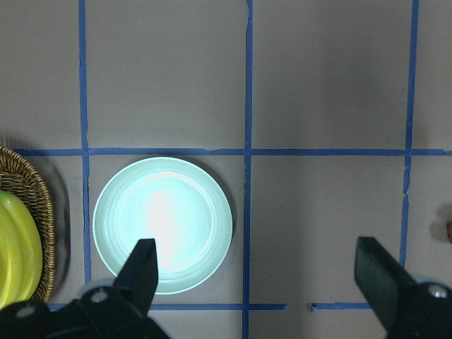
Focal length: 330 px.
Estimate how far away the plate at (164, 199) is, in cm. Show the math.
Actual size ≈ 19.8 cm
Edges: (100, 196), (226, 251)
Size in the image = √((226 - 100)² + (251 - 196)²) = 137 px
Distance = focal length · actual size / size in the image = 330 · 19.8 / 137 = 47.7 cm
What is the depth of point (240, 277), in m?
0.502
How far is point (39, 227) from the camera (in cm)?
47.2
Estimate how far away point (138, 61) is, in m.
0.476
